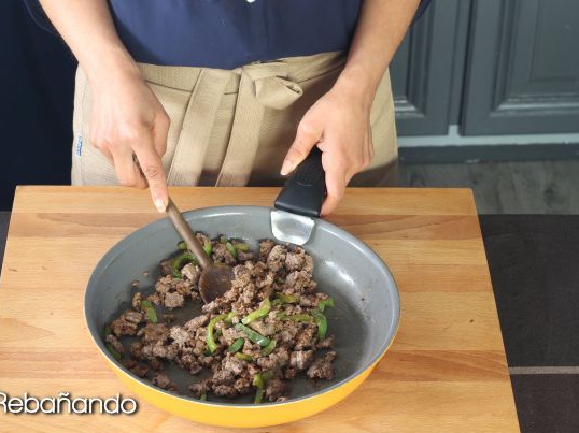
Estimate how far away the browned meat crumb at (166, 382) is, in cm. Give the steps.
Endpoints: (152, 377), (178, 389)
Actual size: about 3.1 cm
Size in pixels = sqrt((178 - 152)^2 + (389 - 377)^2) = 29 px
Focal length: about 860 px
Distance = focal length * actual size / size in pixels = 860 * 3.1 / 29 = 91.9 cm
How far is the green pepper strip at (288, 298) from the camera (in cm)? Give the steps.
Endpoints: (273, 298), (299, 298)
Actual size: about 3.1 cm
Size in pixels = 299 - 273 = 26 px
Distance = focal length * actual size / size in pixels = 860 * 3.1 / 26 = 102.5 cm
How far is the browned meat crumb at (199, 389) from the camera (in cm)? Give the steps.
Endpoints: (189, 388), (209, 388)
Actual size: about 2.3 cm
Size in pixels = 209 - 189 = 20 px
Distance = focal length * actual size / size in pixels = 860 * 2.3 / 20 = 98.9 cm
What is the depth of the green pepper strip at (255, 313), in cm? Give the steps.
Endpoints: (243, 324), (270, 300)
Actual size: about 4.2 cm
Size in pixels = sqrt((270 - 243)^2 + (324 - 300)^2) = 36 px
Distance = focal length * actual size / size in pixels = 860 * 4.2 / 36 = 100.3 cm
